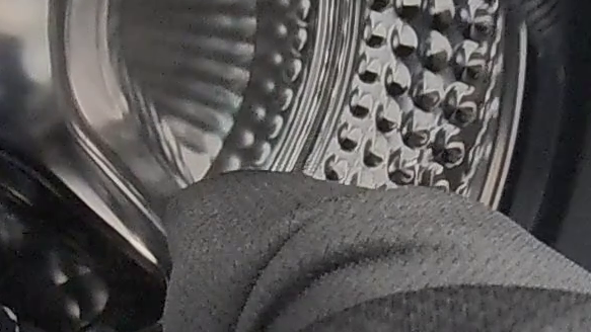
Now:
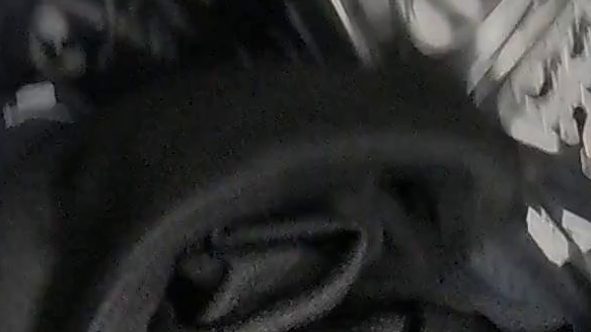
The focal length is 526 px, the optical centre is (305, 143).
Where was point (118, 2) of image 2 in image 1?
out of view
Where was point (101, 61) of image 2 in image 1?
out of view
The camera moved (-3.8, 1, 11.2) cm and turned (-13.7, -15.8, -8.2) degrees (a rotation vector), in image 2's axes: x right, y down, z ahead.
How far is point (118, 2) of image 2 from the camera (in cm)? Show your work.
Same point in image 1: out of view, so can't triangulate
Depth by eye ~ 25.4 cm
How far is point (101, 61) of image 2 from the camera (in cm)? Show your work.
Same point in image 1: out of view, so can't triangulate
Depth by eye ~ 26.9 cm
